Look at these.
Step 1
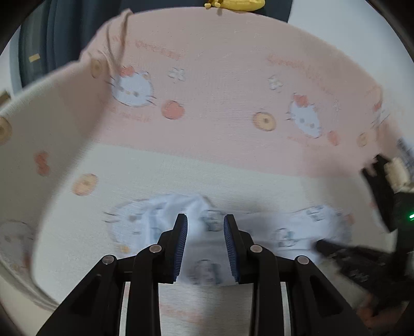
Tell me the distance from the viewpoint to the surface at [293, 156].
It's 0.370 metres away.
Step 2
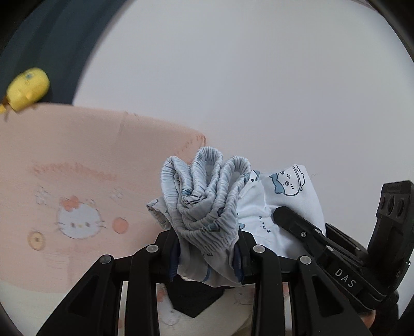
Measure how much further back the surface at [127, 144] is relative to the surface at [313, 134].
0.114 metres more distance.
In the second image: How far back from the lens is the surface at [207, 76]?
0.668 metres.
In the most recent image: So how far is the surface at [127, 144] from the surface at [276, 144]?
Just about 0.563 metres.
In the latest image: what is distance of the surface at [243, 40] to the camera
Roughly 0.551 metres.
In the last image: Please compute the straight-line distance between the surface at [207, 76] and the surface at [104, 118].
About 0.508 metres, straight-line.
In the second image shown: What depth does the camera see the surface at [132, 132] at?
Estimated at 0.553 metres.
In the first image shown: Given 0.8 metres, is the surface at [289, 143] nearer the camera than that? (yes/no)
Yes.
